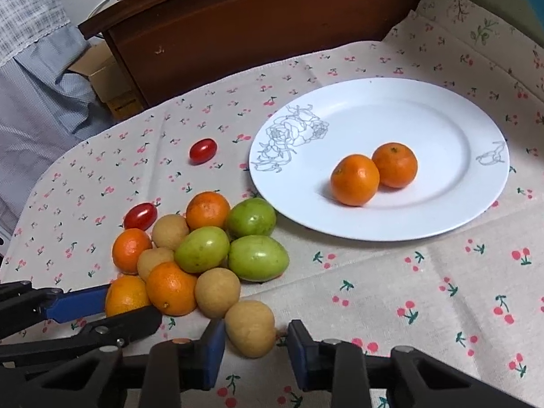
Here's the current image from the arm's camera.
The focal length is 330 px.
Input: Someone behind the camera has a finger on the tan fruit near (218, 286). Should I tell them to slide it right or left to reach the small round orange near (354, 177)?
Output: right
Input: If a spotlight sweeping sideways lit the green fruit near (257, 257) first and then the small round orange near (354, 177), which way was it moving, right or left?
Output: right
